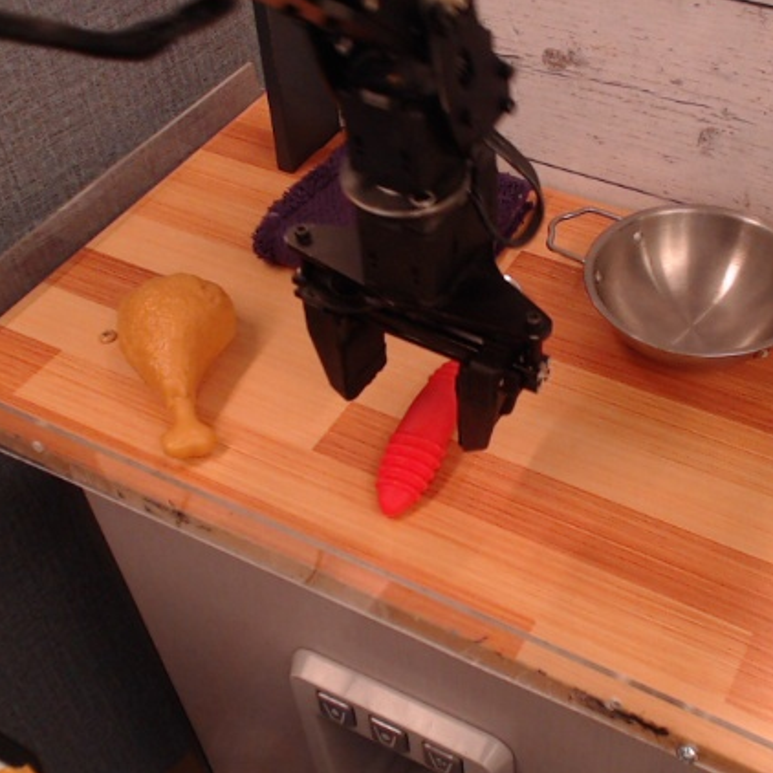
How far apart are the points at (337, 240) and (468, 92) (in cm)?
9.4
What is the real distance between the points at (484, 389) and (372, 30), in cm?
14.5
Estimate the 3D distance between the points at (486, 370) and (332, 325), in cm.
6.4
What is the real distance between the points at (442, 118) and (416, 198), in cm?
3.0
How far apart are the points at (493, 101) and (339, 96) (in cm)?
4.6
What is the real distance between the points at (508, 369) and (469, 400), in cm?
1.9
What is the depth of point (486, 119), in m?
0.336
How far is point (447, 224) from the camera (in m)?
0.356
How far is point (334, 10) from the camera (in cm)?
25.4
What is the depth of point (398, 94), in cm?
31.6
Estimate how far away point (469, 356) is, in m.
0.380
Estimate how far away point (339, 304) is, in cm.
39.6
